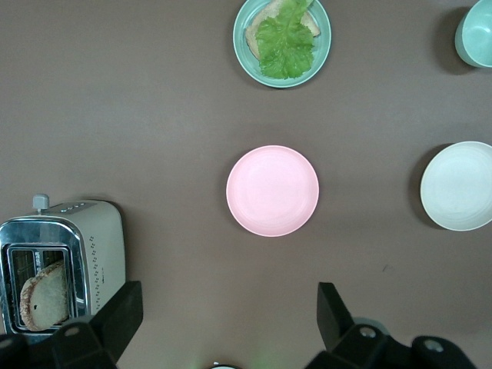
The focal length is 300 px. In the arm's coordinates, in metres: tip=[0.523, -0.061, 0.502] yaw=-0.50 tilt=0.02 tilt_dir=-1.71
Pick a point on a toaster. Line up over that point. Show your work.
Toaster: pixel (79, 234)
Spot straight below the gripper: (242, 192)
Gap right in the image ~ -0.276 m
Gap up in the image ~ -0.045 m
Image right, in the arm's axes = (cos(yaw), sin(yaw)) = (cos(-0.50), sin(-0.50)) = (0.878, -0.479)
Image up, in the arm's axes = (-sin(yaw), cos(yaw)) = (0.479, 0.878)
Move = gap right * image right + gap up * image up = -0.276 * (0.878, -0.479) + (-0.045) * (0.479, 0.878) = (-0.264, 0.093) m
Goal = tip + move = (0.523, -0.061) + (-0.264, 0.093) = (0.259, 0.032) m
Distance to move = sqrt((-0.264)**2 + 0.093**2) = 0.280 m
Lined up before the move (within 0.02 m)? 0.280 >= 0.02, so no
